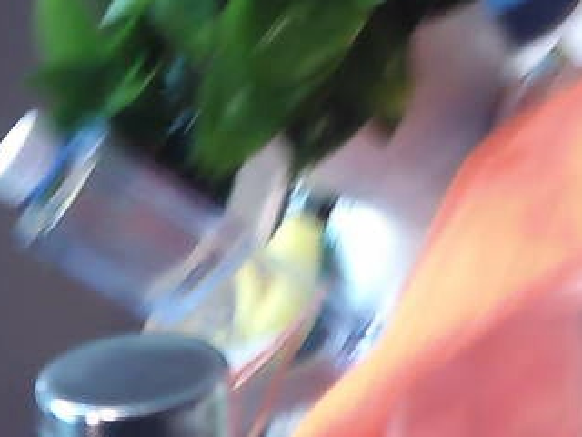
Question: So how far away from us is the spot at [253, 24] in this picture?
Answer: 28.8cm.

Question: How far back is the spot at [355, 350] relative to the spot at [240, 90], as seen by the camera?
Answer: 18.3cm.

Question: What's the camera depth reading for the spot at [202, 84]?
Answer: 30.3cm.

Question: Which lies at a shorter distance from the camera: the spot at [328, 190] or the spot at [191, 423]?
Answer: The spot at [191, 423].

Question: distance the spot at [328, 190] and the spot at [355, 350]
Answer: 9.8cm.

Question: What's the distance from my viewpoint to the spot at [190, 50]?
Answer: 31.1cm.

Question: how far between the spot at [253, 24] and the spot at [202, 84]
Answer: 3.1cm.

